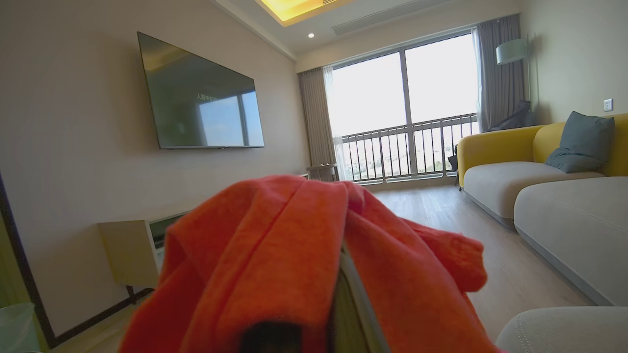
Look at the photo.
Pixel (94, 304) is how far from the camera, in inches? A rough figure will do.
49in
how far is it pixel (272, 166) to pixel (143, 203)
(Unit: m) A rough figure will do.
1.49m
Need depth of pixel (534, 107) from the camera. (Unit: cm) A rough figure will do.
266cm
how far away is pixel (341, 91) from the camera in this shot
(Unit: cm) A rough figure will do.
380cm
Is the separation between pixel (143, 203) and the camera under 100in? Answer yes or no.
yes
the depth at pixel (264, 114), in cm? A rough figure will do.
289cm
